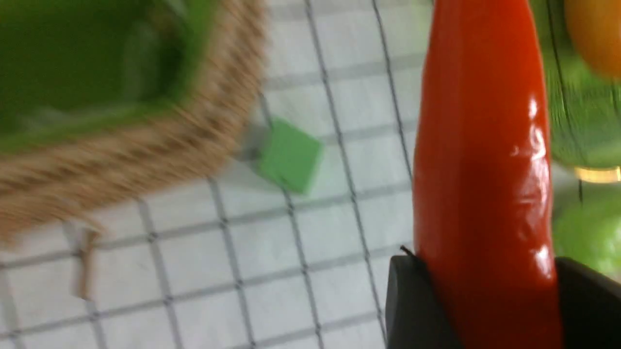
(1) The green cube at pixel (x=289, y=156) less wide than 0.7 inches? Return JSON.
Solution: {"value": false}
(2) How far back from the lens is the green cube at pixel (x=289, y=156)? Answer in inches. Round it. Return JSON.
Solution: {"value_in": 11}
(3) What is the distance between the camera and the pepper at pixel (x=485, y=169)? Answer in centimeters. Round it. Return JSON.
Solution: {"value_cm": 8}
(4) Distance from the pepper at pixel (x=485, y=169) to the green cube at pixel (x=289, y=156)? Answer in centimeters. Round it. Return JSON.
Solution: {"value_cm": 20}
